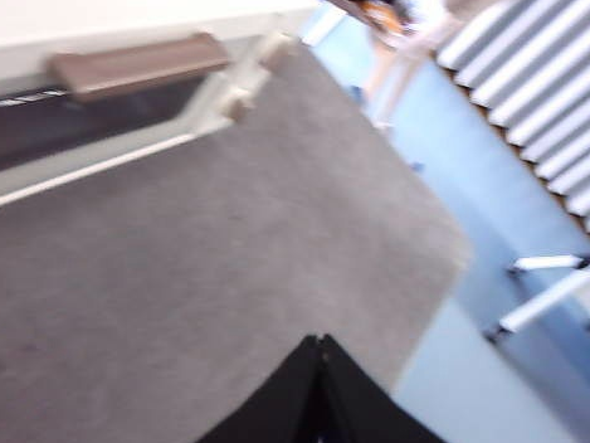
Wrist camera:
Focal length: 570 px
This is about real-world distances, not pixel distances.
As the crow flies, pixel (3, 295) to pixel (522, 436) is 68.0 inches.
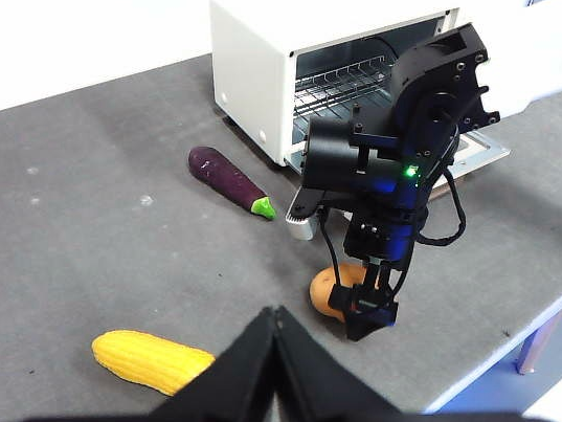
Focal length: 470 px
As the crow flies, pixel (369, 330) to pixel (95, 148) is 20.1 inches.
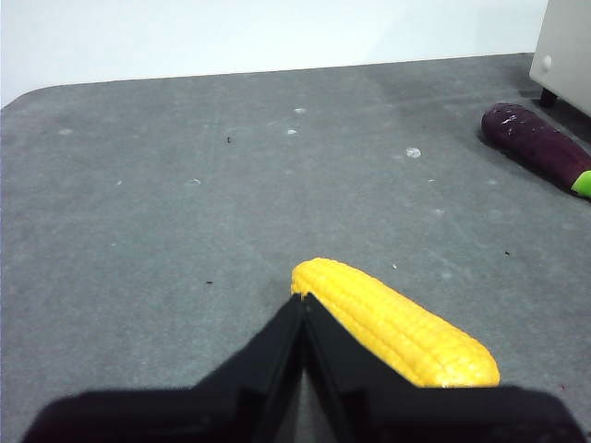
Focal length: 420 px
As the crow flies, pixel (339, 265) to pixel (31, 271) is 9.3 inches.
